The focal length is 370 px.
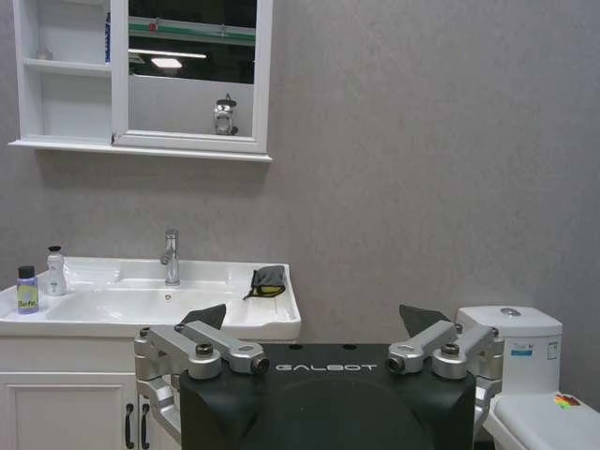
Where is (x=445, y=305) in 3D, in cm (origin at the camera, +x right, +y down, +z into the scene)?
(56.3, 29.1, 134.3)

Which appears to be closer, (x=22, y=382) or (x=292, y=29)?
(x=22, y=382)

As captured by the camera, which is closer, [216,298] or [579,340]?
[216,298]

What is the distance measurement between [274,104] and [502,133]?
800mm

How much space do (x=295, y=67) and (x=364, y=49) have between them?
0.23 m

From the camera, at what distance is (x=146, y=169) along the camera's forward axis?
1.19 m

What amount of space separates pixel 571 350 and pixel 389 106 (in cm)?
120.1

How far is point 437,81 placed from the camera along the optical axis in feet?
3.96

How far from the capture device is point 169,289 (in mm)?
1170

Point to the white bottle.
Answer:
(56,272)

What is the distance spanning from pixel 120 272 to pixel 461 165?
123.0 centimetres

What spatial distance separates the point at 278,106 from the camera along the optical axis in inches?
46.94

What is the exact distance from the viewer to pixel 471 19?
118.1cm

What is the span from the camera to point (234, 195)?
1233mm

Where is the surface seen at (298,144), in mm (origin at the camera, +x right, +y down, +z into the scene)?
(11, -278, 1219)

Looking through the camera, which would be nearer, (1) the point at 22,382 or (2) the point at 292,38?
(1) the point at 22,382

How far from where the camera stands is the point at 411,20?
117.1 centimetres

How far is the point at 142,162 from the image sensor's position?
3.897ft
